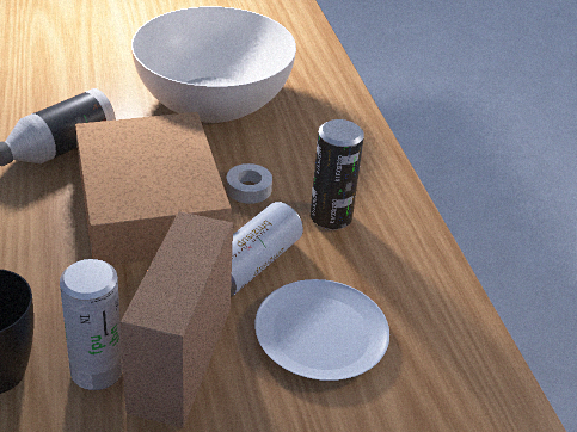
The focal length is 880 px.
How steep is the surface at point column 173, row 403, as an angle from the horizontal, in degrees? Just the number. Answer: 90
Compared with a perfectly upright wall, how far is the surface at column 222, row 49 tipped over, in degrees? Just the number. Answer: 38
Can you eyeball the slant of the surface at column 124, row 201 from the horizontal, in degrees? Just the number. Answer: 0
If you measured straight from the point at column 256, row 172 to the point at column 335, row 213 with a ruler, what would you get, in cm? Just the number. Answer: 13
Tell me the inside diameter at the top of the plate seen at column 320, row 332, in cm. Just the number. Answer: 14
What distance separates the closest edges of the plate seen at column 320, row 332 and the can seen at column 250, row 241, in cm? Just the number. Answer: 3
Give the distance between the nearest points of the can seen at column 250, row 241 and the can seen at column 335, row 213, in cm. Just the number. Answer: 4
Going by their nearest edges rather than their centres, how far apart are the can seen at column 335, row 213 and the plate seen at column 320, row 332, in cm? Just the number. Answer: 10
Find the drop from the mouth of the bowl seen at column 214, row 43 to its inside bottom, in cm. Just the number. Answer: 9
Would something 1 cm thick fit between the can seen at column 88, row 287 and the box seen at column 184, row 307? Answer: yes
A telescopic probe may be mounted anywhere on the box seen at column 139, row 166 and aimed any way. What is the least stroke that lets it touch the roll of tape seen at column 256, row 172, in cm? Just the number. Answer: 2
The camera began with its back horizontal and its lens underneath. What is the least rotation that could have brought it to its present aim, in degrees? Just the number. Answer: 50
